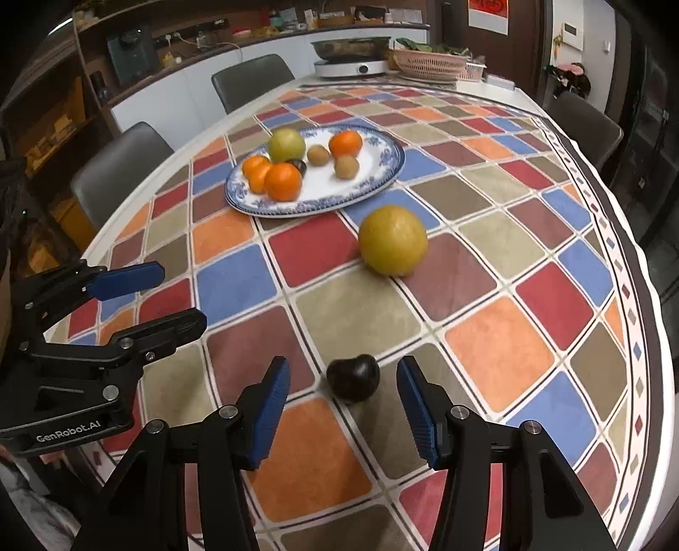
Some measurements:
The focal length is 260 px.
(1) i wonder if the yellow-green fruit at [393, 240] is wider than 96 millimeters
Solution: nope
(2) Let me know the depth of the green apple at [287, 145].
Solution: roughly 27.7 centimeters
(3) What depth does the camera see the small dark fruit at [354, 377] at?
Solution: roughly 13.5 centimeters
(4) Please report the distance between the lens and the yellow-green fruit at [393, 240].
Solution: roughly 16.3 centimeters
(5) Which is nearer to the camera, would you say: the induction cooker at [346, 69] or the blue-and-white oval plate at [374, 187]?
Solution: the blue-and-white oval plate
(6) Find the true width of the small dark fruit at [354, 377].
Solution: roughly 2.9 centimeters
